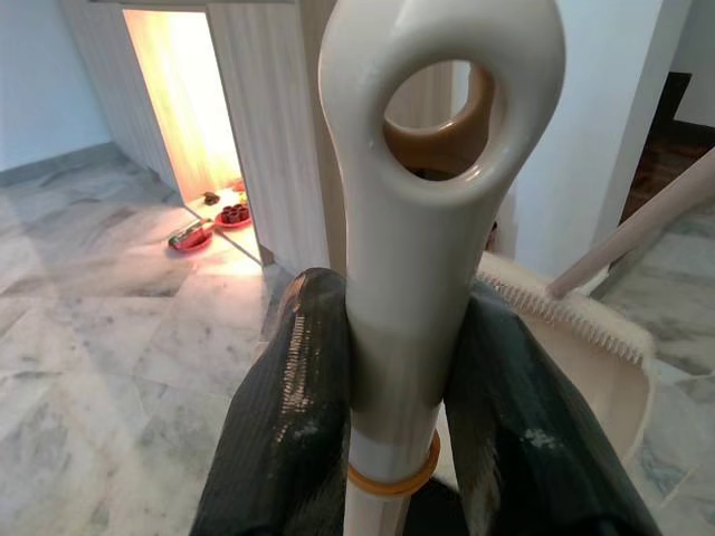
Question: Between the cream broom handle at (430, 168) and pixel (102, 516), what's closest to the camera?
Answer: That would be the cream broom handle at (430, 168).

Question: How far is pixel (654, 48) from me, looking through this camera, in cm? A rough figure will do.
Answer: Estimated at 82 cm.

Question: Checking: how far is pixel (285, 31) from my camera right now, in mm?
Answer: Roughly 858 mm.

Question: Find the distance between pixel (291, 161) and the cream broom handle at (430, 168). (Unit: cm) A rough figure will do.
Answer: Approximately 103 cm.

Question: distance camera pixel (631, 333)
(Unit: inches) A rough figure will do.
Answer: Estimated at 15 in.

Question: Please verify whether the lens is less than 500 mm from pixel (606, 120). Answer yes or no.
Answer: No.

